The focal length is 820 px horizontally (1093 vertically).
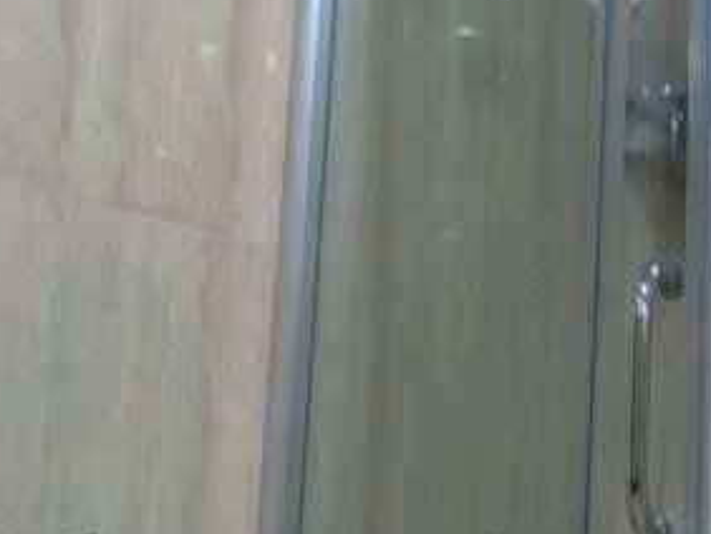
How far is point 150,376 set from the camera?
2.717 ft

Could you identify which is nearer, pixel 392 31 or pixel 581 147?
pixel 581 147

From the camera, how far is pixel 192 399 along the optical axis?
859 millimetres

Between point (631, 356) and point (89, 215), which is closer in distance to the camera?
point (631, 356)

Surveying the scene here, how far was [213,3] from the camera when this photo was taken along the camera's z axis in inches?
34.99

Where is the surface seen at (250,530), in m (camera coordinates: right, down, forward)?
(-0.117, 0.218, 0.896)

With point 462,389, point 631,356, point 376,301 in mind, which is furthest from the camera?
point 376,301

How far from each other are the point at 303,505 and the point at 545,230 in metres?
0.354

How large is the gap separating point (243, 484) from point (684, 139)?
50.7cm

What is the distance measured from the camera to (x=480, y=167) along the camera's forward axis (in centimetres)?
78.6

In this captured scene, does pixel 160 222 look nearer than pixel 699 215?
No

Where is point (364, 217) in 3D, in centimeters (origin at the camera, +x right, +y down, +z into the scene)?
(0.6, -4.0, 90.1)

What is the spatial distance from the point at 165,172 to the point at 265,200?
0.126 meters

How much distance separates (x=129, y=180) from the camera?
82.2 centimetres

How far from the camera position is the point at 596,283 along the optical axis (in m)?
0.661

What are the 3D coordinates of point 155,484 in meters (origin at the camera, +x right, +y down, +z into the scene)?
(-0.209, 0.169, 0.828)

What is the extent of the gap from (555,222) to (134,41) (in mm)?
437

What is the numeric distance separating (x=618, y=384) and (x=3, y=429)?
1.748 ft

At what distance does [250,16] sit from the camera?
3.016 feet

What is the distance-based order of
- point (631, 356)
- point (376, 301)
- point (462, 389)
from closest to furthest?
point (631, 356) < point (462, 389) < point (376, 301)

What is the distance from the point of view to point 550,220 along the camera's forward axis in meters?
0.709

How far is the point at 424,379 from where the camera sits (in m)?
0.803

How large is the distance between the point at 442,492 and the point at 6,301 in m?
0.427
